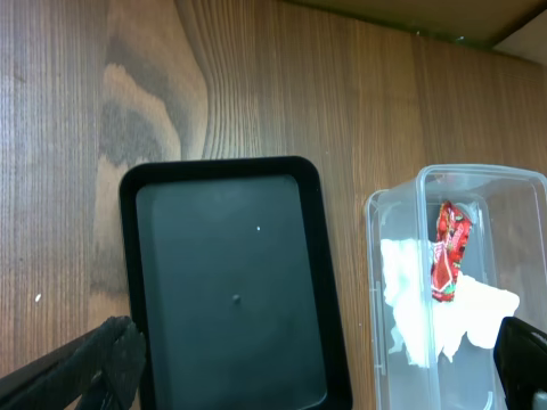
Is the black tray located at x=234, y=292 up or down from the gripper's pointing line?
down
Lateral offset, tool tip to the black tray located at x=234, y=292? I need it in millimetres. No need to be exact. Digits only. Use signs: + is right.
-86
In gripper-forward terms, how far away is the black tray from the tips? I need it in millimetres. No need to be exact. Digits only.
225
